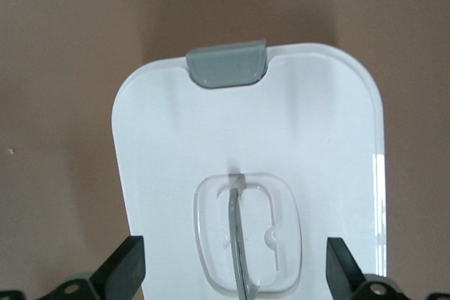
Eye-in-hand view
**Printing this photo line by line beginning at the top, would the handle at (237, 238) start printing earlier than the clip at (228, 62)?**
No

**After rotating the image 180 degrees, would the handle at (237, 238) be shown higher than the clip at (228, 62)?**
Yes

